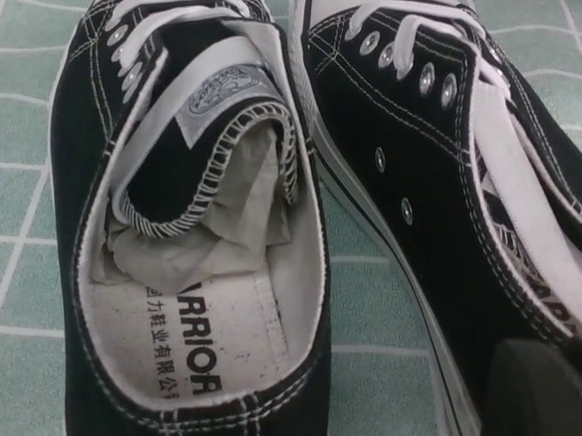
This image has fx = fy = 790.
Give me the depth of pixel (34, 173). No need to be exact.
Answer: That's 31 centimetres.
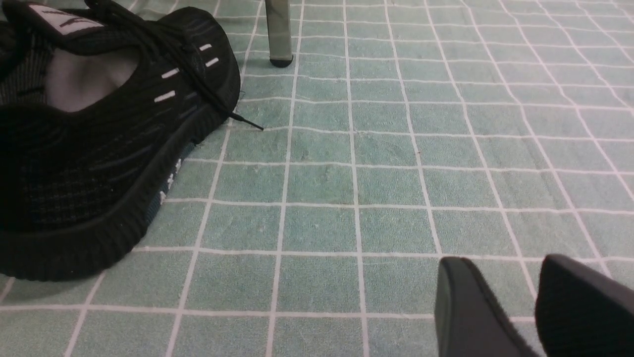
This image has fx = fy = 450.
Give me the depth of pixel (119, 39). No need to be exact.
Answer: That's 29 centimetres.
